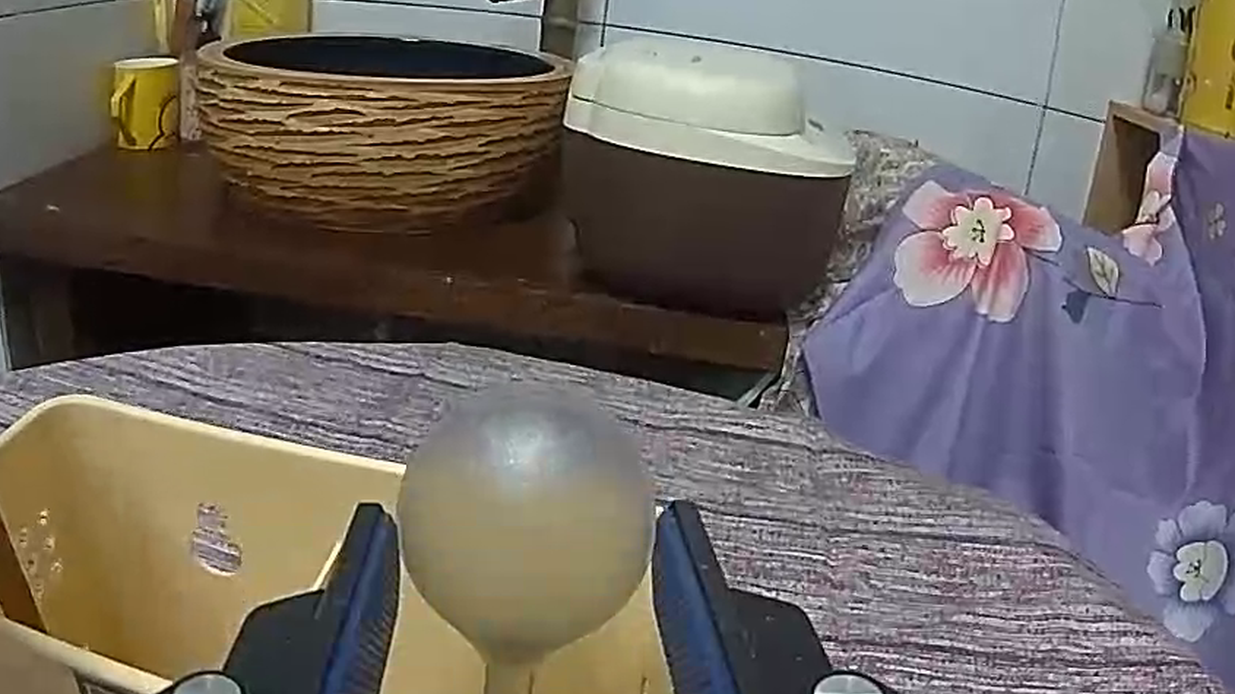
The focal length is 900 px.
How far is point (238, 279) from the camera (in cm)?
72.5
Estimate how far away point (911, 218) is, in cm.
68.6
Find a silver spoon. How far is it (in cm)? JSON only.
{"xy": [529, 534], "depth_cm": 11.7}
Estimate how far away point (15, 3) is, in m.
0.794
